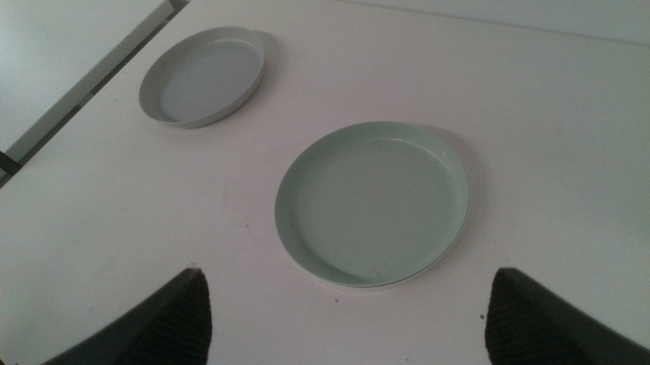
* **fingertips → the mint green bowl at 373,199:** 338 mm.
